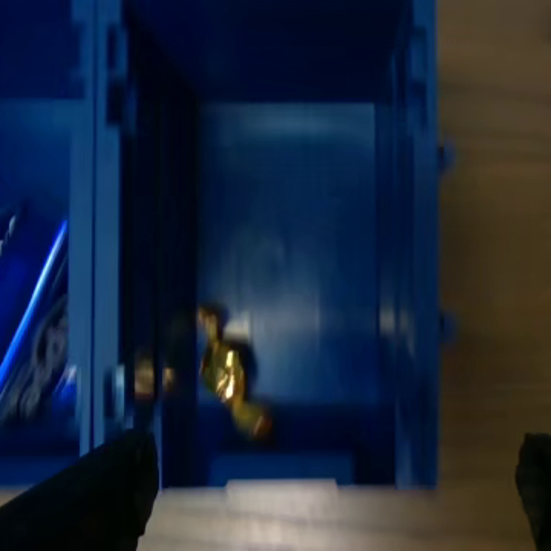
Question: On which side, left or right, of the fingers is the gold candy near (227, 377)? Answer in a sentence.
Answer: Horizontally, the gold candy near (227, 377) is offset from the gripper to the left.

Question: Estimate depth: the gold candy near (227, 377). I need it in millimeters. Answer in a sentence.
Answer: Judging by eye, the gold candy near (227, 377) is 217 mm from the camera.

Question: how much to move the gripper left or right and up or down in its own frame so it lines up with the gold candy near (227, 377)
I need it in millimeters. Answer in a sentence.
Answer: Move the gripper 52 mm to the left and 66 mm down.

